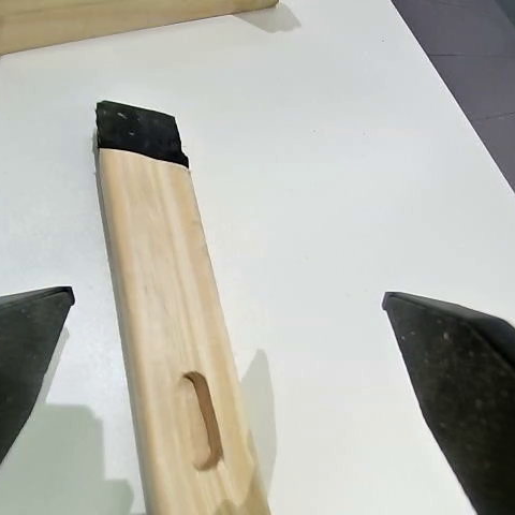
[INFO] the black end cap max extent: 37 millimetres
